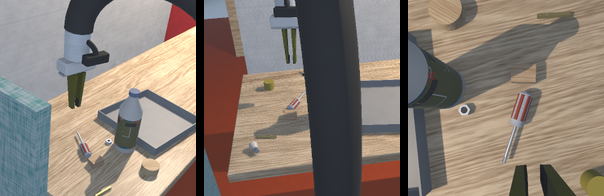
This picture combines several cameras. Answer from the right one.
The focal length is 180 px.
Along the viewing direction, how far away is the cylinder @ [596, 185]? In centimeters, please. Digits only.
23.3
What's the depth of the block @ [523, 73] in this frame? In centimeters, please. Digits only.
26.5
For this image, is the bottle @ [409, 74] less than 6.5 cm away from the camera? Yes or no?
No
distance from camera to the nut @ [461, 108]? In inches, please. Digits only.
11.1
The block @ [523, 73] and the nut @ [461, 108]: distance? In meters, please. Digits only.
0.109
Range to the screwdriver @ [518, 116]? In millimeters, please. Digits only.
258
